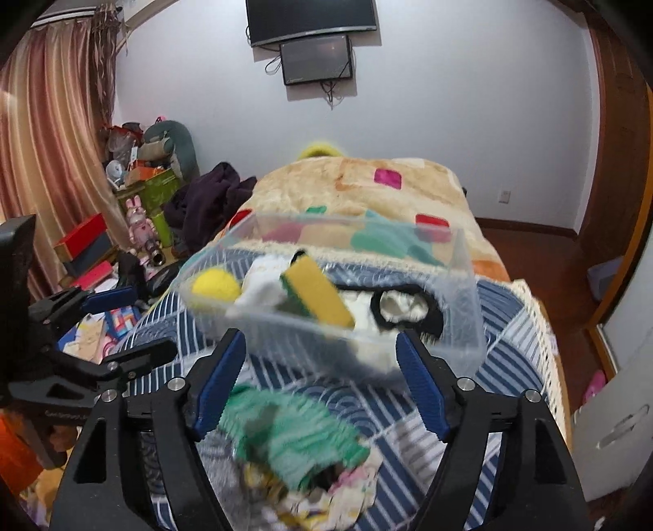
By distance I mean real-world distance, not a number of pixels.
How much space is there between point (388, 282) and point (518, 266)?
1392 mm

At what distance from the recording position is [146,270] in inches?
31.15

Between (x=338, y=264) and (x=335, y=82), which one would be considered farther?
(x=335, y=82)

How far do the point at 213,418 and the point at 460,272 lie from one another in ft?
0.705

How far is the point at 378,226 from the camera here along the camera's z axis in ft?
0.879

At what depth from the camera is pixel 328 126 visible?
1314mm

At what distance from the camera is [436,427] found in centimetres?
6.3

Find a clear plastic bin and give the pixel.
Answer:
(469, 286)

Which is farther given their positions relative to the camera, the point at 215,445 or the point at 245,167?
the point at 245,167

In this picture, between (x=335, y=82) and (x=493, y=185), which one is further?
(x=493, y=185)

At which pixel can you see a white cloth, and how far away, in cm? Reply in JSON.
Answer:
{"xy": [265, 282], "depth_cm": 21.3}

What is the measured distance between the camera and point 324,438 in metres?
0.124

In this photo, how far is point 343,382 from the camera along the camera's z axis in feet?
0.633

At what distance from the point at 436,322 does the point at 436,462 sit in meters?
0.109

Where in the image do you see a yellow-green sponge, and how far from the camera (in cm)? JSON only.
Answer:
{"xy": [318, 293], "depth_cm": 18.1}

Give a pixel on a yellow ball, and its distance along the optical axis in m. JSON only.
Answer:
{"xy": [216, 286], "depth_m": 0.212}

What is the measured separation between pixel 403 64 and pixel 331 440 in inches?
62.22

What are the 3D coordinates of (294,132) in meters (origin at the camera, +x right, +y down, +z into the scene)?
(-0.150, -0.843, 1.365)

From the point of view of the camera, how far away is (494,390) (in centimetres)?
15.8

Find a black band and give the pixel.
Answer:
(408, 314)

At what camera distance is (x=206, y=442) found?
12.7cm

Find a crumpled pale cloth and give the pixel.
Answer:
(338, 494)

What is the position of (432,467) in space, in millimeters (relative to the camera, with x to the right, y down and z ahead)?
(80, 137, 124)
